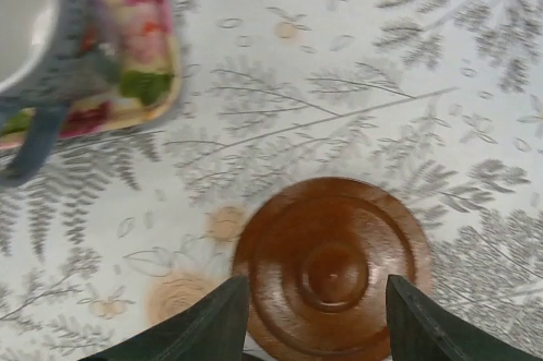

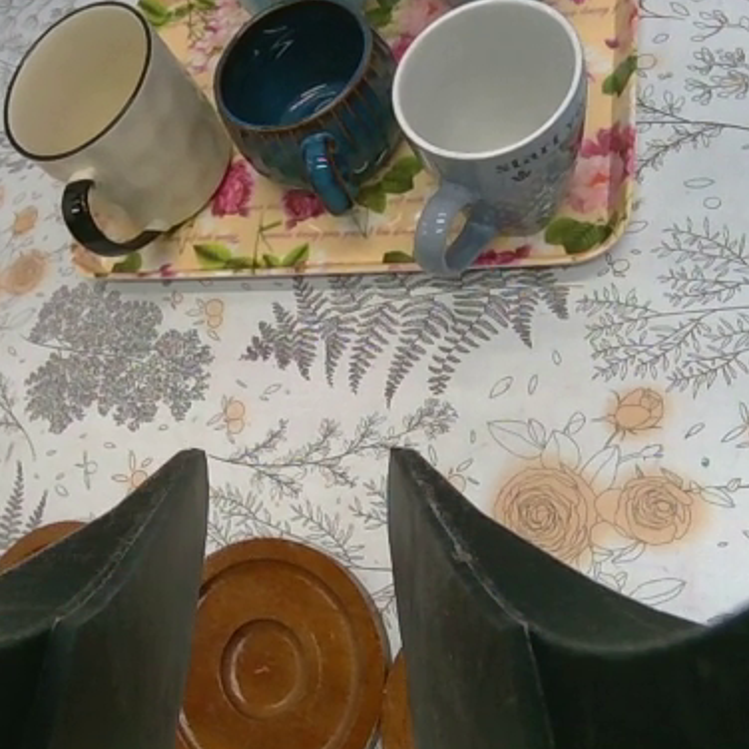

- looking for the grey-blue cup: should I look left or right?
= right
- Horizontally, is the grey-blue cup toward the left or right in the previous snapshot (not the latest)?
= left
